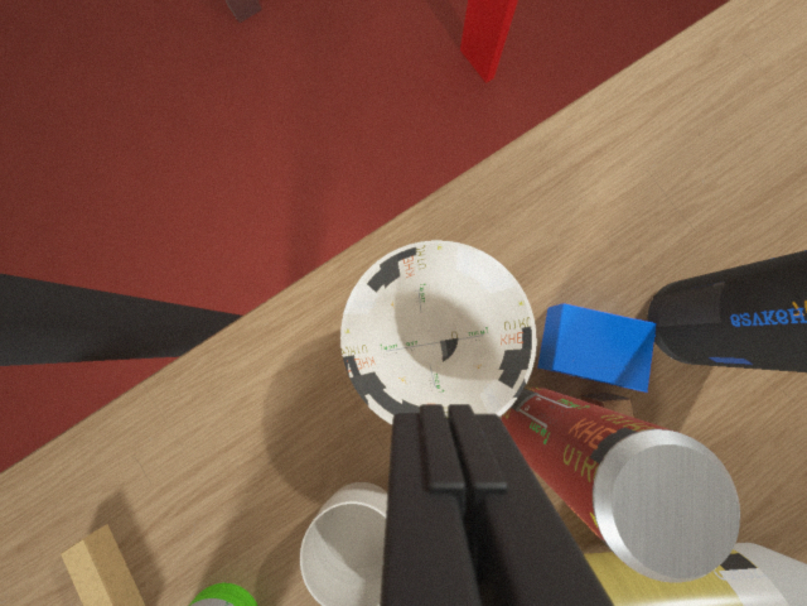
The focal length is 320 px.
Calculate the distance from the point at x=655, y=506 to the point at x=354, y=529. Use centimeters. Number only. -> 20.1
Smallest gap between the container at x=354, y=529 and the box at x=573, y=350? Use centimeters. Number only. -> 14.7
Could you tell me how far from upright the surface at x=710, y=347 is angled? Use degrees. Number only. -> 0
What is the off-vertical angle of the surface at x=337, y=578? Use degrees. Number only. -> 6
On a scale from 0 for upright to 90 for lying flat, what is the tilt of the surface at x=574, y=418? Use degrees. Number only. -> 0
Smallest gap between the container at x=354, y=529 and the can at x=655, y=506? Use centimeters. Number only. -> 9.3
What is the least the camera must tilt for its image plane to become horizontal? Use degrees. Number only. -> 8
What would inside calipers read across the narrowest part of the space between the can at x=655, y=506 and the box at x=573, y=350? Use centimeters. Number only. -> 1.4
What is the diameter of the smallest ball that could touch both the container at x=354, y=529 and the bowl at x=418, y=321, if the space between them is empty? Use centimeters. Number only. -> 6.3
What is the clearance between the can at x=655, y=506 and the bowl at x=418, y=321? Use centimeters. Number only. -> 1.6
